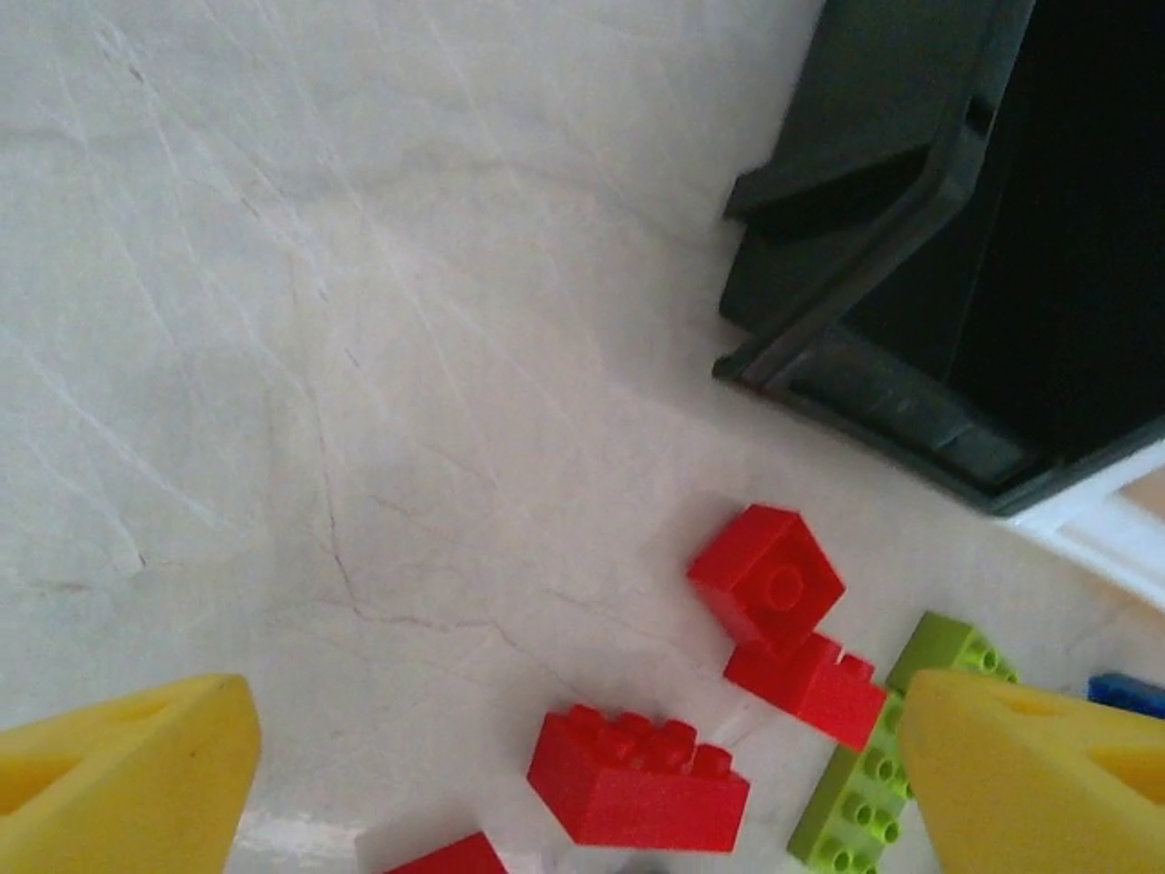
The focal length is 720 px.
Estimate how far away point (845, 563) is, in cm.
23.9
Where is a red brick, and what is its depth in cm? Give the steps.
Position in the image: (638, 780)
Edges: (529, 766), (745, 801)
Size in the image = √((745 − 529)² + (801 − 766)²) = 219 px
True size ≈ 5.7 cm
Depth = focal length × true size / size in the image = 720 × 5.7 / 219 = 18.7 cm
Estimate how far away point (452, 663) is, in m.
0.18
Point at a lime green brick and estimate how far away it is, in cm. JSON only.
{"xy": [874, 783], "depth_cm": 23.5}
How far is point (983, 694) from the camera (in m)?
0.08
